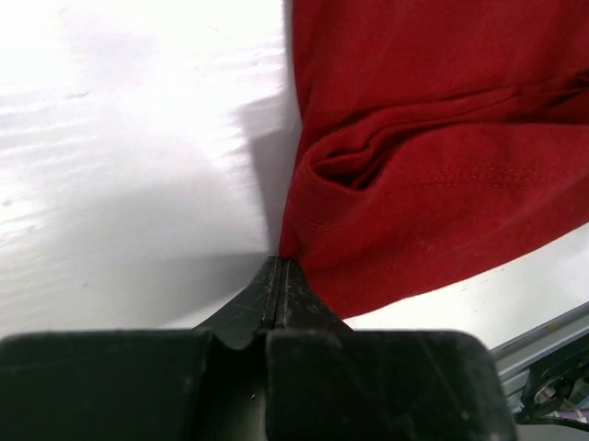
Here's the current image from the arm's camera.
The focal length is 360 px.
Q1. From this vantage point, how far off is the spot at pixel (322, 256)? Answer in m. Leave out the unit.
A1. 0.156

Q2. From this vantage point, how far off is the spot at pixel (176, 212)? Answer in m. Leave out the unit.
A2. 0.125

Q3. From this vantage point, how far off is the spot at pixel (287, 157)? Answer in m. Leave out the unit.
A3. 0.133

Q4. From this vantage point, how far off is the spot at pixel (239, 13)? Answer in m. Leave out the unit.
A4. 0.106

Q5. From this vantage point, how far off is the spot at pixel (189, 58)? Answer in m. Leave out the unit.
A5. 0.106

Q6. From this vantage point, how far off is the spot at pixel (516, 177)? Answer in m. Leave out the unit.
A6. 0.168

